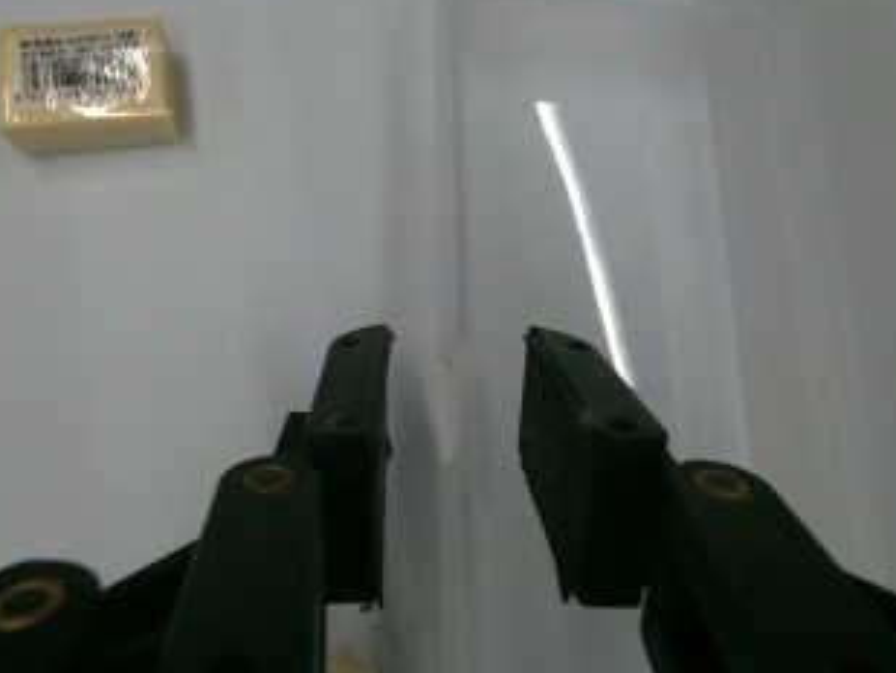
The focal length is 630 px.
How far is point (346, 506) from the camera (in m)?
0.074
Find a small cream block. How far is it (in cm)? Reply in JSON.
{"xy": [85, 100], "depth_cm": 12.3}
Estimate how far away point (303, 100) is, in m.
0.142
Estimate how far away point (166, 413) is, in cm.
12.4
